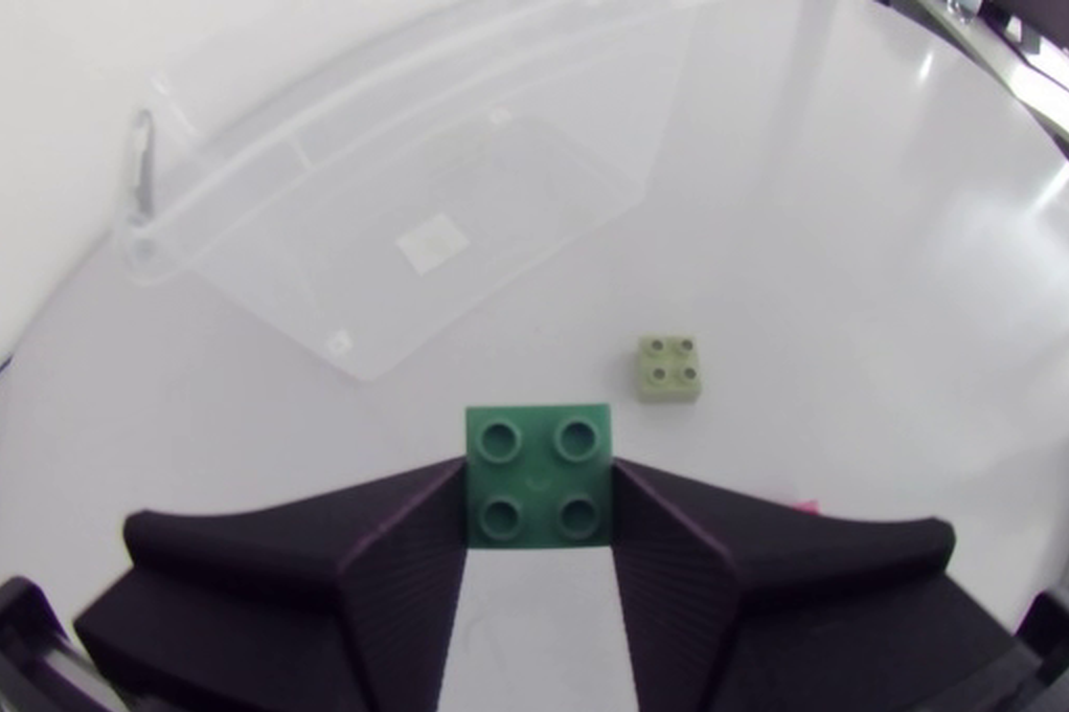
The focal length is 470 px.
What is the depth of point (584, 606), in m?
0.206
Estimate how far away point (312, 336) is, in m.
0.287
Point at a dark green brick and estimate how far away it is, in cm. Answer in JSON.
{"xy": [542, 453], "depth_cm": 9.4}
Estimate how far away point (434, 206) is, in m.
0.327
